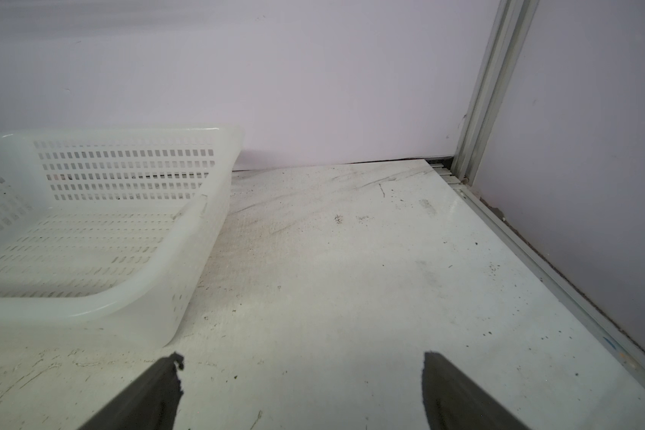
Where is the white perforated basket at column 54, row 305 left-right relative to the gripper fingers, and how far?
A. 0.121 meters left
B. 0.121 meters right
A
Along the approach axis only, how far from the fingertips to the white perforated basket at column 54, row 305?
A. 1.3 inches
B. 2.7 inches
A
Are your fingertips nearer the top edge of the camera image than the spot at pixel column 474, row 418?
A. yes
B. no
A
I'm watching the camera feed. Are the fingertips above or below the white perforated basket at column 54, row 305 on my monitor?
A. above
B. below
B
